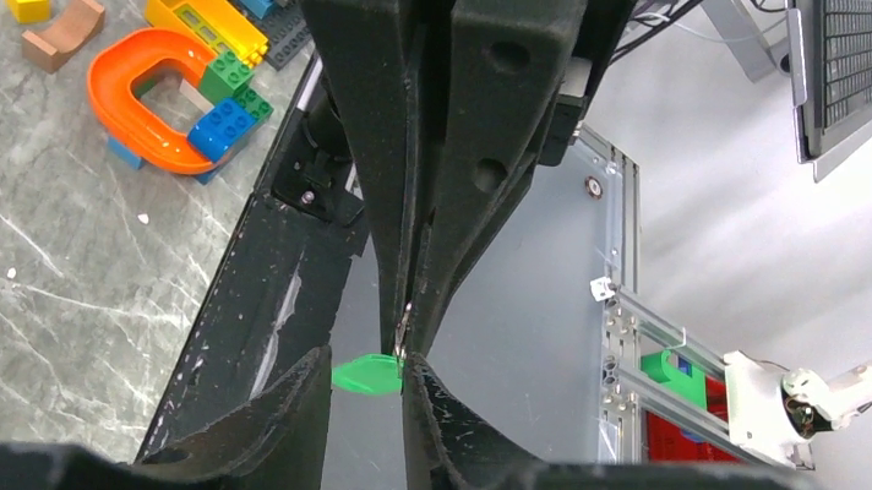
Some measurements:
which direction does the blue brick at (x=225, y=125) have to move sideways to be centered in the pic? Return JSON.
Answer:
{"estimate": "right"}
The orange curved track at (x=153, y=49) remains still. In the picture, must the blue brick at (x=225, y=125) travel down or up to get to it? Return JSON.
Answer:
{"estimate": "up"}
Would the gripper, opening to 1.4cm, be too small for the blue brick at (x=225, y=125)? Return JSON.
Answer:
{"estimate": true}
